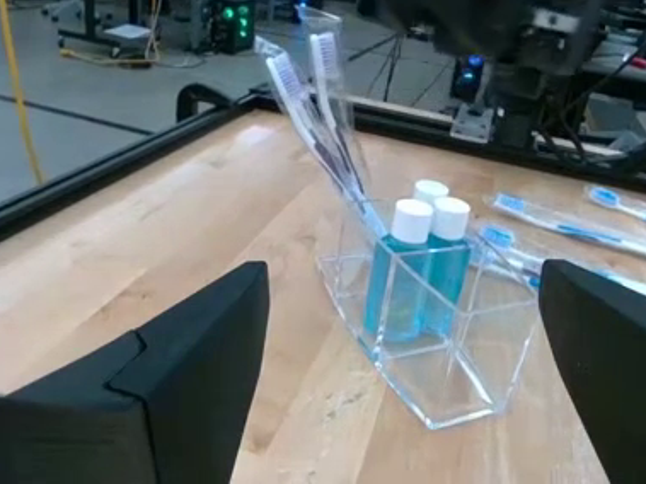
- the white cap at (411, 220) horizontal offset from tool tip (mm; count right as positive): +26
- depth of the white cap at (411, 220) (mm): 336
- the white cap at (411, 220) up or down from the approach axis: down
